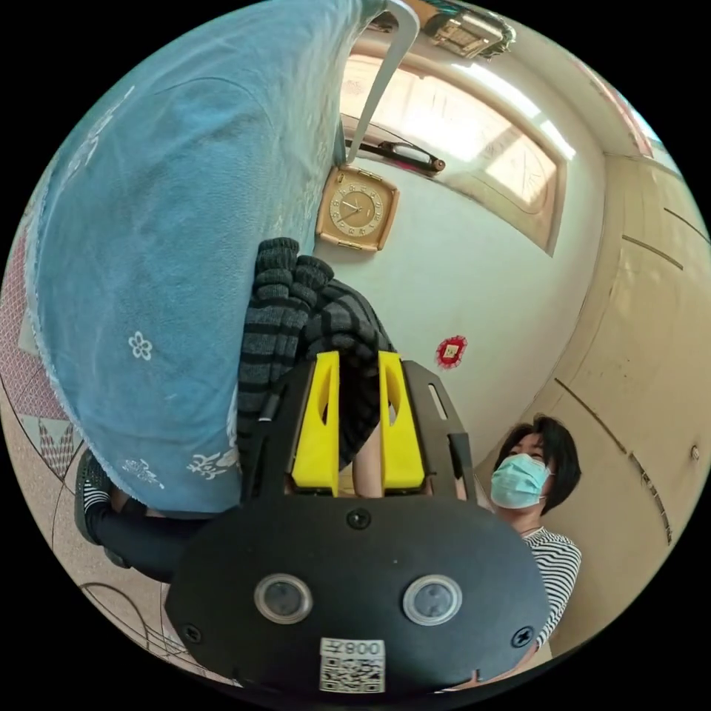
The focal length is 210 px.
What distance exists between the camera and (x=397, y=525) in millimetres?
45

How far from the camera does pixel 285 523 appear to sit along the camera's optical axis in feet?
0.147

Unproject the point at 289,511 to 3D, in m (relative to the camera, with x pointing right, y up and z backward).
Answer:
(-0.019, -0.042, -0.048)

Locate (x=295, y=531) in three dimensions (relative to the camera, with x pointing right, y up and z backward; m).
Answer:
(-0.017, -0.045, -0.043)

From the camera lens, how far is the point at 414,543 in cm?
4.1

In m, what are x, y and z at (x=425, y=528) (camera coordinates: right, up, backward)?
(0.018, -0.045, -0.044)

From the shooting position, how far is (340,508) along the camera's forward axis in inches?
1.93

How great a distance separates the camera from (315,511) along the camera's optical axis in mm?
48

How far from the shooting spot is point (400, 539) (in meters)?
0.042

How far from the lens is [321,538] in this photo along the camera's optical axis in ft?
0.138

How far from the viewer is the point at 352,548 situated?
0.040m

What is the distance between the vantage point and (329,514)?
4.8 centimetres
